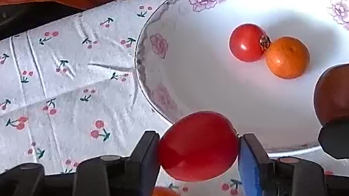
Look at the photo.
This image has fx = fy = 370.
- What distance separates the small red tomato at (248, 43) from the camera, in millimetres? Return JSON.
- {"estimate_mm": 268}
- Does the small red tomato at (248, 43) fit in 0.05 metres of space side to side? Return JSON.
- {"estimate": true}
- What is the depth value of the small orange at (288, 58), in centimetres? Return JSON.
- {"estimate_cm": 25}
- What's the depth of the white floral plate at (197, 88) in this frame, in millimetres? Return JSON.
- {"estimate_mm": 265}
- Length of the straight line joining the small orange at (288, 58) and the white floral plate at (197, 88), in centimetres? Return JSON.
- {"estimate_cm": 7}
